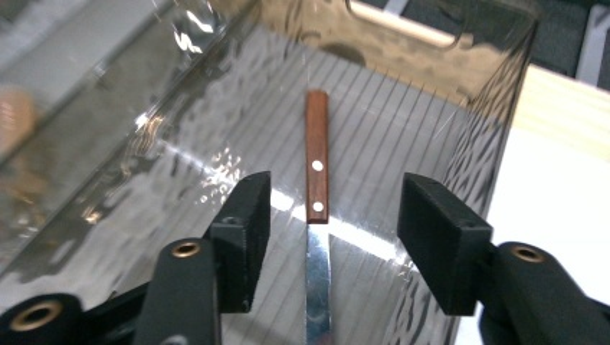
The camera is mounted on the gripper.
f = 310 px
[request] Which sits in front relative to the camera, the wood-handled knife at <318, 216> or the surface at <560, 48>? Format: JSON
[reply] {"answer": "wood-handled knife at <318, 216>"}
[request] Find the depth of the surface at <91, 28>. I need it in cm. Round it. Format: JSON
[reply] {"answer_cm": 27}
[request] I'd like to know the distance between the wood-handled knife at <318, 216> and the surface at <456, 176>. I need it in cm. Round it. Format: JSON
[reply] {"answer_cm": 9}
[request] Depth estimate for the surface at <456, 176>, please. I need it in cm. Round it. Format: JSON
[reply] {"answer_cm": 19}
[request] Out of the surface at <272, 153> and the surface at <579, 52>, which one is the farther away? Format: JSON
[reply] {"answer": "surface at <579, 52>"}
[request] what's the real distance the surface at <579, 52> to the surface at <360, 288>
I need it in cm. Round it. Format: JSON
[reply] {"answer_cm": 148}
